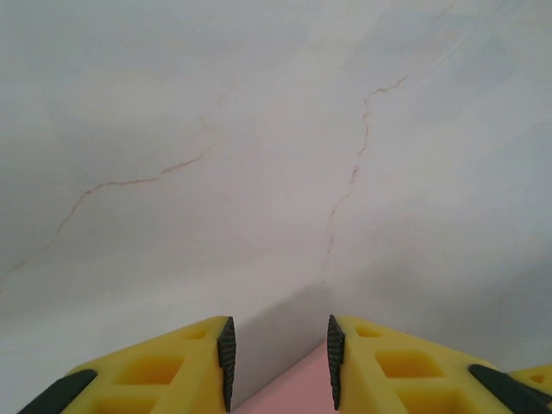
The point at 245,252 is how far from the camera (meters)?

0.214 meters.

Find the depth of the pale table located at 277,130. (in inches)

10.0 inches.

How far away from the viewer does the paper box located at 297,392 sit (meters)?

0.198 meters.

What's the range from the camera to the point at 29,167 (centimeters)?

18.5 centimeters.

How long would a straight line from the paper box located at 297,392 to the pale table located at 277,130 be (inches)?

6.9 inches.

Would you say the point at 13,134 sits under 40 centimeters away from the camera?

Yes.

